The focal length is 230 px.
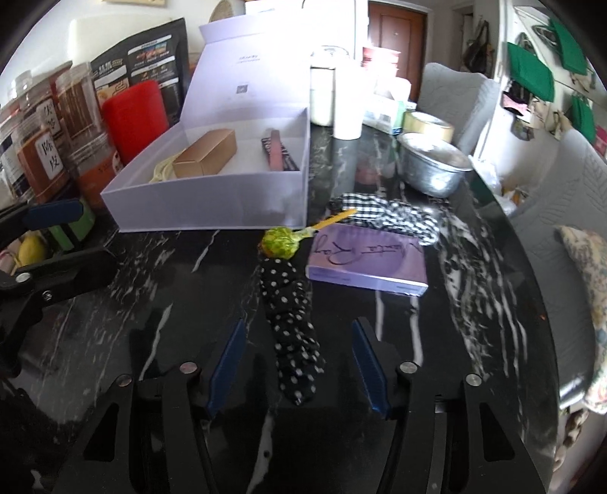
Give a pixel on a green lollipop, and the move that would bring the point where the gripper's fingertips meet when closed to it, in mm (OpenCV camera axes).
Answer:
(279, 243), offset (-15, -48, 41)

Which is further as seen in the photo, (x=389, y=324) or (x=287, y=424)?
(x=389, y=324)

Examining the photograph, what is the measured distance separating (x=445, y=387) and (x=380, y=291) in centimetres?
10.7

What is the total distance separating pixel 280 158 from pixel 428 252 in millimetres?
176

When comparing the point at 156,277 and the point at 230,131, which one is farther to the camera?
the point at 230,131

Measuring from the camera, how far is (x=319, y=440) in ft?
0.342

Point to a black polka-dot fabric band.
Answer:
[292,323]

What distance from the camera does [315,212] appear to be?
0.744ft

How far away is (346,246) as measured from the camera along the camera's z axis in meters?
0.175

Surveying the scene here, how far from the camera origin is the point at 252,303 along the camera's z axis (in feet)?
0.539

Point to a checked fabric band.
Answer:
(387, 217)

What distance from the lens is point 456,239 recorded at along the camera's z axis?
0.657 ft

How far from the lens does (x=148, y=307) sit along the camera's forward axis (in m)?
0.161

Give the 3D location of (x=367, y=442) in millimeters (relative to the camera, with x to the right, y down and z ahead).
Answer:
(40, 106, 101)

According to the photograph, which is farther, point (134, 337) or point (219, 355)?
point (134, 337)

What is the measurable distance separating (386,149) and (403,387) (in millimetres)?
360

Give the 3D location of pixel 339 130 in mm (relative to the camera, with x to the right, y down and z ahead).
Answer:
(69, -216, 345)

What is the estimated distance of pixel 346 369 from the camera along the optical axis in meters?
0.132

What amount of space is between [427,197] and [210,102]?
366 mm

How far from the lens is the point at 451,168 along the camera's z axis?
19.2cm

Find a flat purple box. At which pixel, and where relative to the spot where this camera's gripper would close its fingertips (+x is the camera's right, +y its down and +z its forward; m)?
(368,262), offset (0.050, -0.034, 0.035)
